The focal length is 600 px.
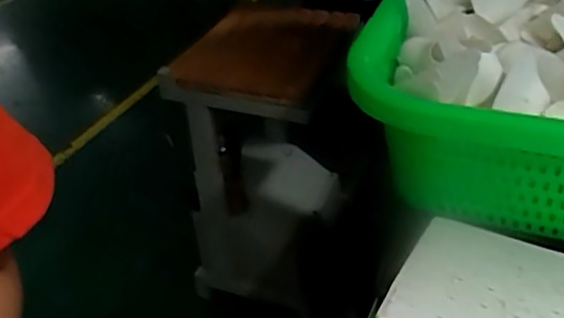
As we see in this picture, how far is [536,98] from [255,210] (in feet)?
3.349

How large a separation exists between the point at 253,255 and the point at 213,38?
46.6cm

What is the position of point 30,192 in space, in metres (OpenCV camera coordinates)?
(-0.149, 0.020, 0.351)

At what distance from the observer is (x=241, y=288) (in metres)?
1.319

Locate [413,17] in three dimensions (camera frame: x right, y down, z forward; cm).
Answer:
(9.9, -10.6, 45.3)

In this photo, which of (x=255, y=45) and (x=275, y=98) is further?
(x=255, y=45)

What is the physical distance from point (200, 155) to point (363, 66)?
77.4 centimetres

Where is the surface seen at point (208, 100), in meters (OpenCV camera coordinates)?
(-0.126, -0.100, 1.026)

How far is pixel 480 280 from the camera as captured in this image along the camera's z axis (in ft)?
1.207

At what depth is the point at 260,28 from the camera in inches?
46.93

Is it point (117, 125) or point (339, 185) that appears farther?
point (339, 185)

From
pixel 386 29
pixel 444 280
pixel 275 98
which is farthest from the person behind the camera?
pixel 275 98

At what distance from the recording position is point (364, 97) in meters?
0.368

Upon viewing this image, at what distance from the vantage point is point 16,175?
0.344 meters

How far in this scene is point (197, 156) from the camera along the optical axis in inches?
43.82

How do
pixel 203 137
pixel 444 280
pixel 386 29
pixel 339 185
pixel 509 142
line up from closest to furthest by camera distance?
pixel 509 142 → pixel 444 280 → pixel 386 29 → pixel 203 137 → pixel 339 185

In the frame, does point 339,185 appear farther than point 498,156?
Yes

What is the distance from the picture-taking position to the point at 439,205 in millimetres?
417

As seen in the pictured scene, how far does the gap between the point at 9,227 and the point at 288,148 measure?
1.132 m

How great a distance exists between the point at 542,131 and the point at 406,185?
11.6 centimetres

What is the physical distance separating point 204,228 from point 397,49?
35.05 inches

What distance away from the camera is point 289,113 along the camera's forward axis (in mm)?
1012

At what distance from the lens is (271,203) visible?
1368 mm
